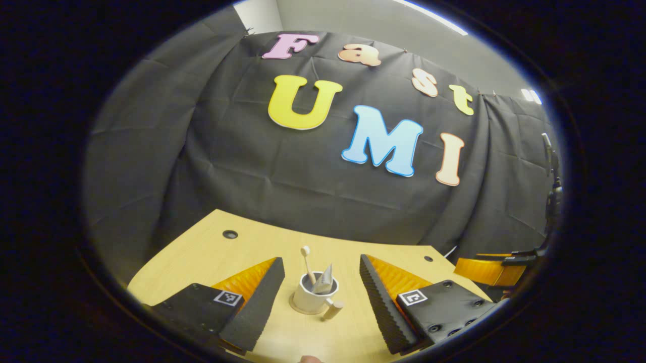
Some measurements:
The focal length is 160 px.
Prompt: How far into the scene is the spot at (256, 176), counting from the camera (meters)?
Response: I'd say 0.807 meters.

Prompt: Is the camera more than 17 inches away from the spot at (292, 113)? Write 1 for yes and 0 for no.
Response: 1

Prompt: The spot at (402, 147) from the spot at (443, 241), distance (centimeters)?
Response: The distance is about 85.7 centimeters.

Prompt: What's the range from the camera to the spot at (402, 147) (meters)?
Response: I'd say 0.785 meters.

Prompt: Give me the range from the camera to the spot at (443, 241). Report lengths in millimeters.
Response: Approximately 888 millimeters.

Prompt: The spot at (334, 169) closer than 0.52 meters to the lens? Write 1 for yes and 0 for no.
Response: 0

